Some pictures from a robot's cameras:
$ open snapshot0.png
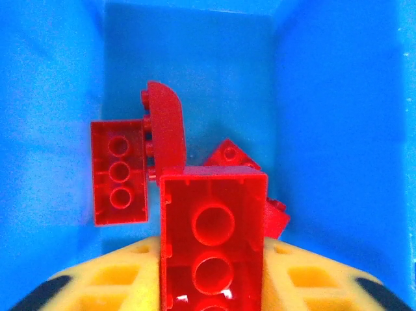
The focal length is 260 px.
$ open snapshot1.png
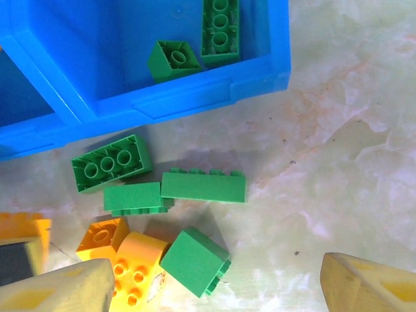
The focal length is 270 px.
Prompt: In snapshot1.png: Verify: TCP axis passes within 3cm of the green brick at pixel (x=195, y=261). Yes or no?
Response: No

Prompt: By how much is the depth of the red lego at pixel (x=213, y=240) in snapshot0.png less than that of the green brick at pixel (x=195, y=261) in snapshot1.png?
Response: 11cm

